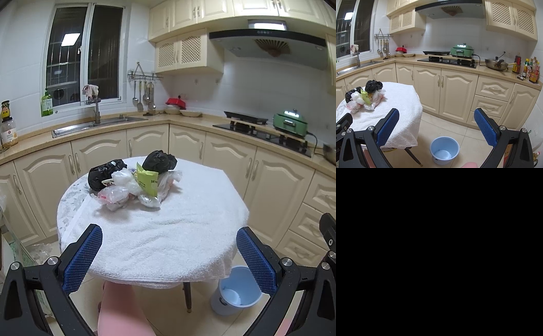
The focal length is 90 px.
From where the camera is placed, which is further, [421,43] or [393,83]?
[421,43]

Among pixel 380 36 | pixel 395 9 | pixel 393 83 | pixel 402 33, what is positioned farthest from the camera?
pixel 402 33

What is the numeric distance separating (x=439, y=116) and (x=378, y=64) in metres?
1.15

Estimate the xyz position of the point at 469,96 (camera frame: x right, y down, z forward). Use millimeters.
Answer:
(330, 139, 943)

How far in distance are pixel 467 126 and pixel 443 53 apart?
102.7 cm

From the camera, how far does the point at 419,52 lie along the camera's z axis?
5.642 ft

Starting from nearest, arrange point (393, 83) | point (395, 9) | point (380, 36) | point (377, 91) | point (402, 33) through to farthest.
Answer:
point (377, 91)
point (393, 83)
point (395, 9)
point (380, 36)
point (402, 33)

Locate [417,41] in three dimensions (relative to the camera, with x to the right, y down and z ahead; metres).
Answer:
(-0.440, -0.860, 1.647)

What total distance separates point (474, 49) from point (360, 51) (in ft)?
6.70

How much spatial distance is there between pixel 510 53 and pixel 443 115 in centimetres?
134.4

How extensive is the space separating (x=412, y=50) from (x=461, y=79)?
134.0 cm

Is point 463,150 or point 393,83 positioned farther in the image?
point 463,150

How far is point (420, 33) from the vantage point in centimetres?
154.8

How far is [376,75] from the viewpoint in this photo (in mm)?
1045

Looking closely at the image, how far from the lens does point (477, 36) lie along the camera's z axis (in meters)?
1.14

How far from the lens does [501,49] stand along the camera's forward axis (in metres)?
1.04

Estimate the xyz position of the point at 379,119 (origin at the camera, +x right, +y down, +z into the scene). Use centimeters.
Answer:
(-24.7, 15.0, 29.3)

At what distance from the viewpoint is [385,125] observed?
0.07 metres

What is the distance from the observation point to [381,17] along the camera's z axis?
46.97 inches

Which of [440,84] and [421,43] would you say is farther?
[421,43]

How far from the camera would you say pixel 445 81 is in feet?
3.32

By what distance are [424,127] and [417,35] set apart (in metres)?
1.66

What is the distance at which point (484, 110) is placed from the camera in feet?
2.99
